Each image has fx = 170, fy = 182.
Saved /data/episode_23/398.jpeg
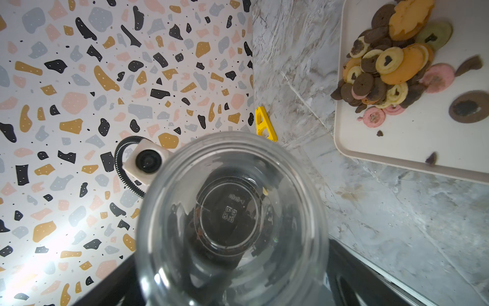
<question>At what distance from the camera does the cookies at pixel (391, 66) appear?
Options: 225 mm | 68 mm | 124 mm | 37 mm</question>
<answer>225 mm</answer>
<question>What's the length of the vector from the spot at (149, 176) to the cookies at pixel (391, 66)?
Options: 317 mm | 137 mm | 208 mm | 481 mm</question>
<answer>317 mm</answer>
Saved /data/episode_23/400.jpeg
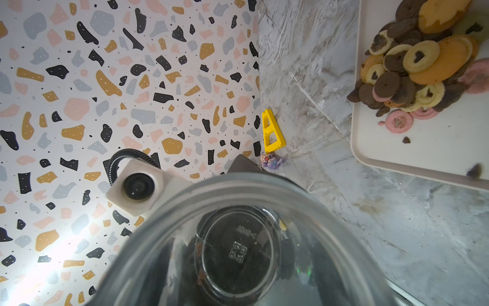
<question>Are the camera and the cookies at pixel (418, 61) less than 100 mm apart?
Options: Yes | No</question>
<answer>No</answer>
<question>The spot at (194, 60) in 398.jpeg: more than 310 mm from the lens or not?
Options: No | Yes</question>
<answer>Yes</answer>
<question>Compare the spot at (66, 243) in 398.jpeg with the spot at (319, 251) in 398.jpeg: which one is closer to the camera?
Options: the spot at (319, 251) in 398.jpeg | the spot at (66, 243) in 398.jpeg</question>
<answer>the spot at (319, 251) in 398.jpeg</answer>
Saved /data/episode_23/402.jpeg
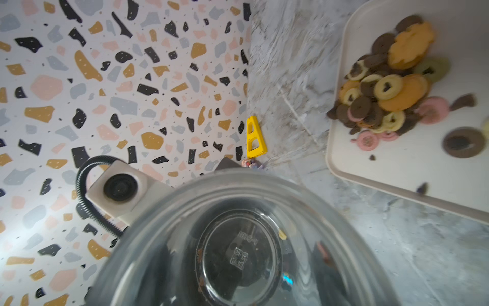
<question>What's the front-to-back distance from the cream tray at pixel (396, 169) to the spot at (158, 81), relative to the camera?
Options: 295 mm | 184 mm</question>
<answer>295 mm</answer>
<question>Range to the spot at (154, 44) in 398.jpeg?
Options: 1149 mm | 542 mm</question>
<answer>542 mm</answer>
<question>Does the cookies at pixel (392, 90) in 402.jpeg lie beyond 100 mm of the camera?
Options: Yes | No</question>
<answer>Yes</answer>
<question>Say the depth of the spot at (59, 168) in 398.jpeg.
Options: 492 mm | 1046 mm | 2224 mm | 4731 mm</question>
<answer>492 mm</answer>
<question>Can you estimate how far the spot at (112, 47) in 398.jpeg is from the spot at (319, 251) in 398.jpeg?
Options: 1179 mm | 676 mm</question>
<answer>676 mm</answer>
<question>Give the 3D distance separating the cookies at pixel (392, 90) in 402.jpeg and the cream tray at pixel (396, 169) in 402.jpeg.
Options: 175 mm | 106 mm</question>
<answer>106 mm</answer>
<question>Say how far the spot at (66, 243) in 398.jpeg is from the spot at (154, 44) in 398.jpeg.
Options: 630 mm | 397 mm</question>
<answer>630 mm</answer>
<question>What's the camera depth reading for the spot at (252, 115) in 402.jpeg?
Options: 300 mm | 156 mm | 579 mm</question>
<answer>579 mm</answer>
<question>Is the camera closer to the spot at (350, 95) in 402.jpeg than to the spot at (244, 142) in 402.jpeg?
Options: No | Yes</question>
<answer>Yes</answer>
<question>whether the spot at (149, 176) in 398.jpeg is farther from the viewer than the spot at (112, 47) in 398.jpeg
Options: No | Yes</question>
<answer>No</answer>
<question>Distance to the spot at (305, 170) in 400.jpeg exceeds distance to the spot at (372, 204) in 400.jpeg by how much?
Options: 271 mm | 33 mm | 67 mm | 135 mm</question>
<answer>135 mm</answer>
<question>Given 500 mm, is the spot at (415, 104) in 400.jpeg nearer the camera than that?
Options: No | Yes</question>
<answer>Yes</answer>
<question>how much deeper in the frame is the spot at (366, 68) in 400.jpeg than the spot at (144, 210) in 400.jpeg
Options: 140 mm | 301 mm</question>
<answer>140 mm</answer>
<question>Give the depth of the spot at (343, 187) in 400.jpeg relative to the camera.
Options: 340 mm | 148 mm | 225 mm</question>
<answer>340 mm</answer>
